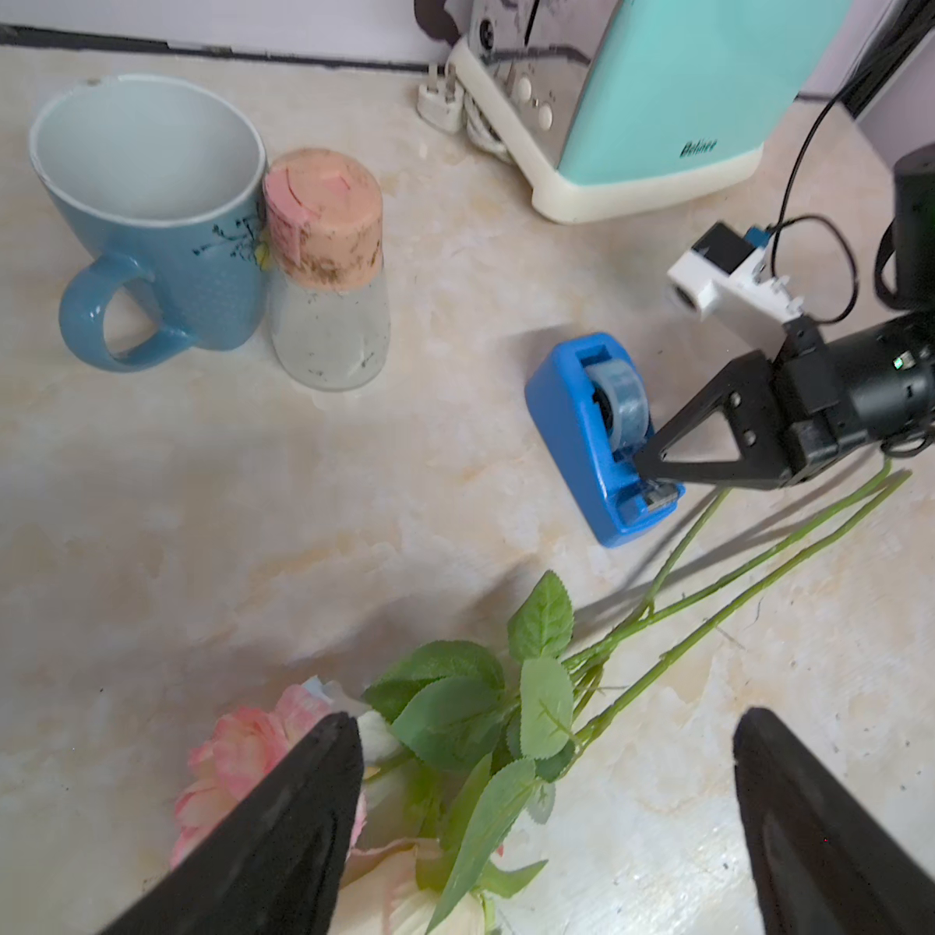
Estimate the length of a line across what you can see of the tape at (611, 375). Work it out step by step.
Physical span ~ 5.1 cm
Opposite edges: (608, 360), (636, 447)
Span in pixels = sqrt((636 - 608)**2 + (447 - 360)**2) = 91 px
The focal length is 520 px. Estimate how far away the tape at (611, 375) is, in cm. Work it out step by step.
Distance = focal length * physical span / span in pixels = 520 * 5.1 / 91 = 29.1 cm
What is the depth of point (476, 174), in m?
0.421
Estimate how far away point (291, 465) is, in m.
0.288
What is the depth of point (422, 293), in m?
0.360
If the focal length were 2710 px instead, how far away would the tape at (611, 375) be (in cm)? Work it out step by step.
Distance = focal length * physical span / span in pixels = 2710 * 5.1 / 91 = 151.9 cm
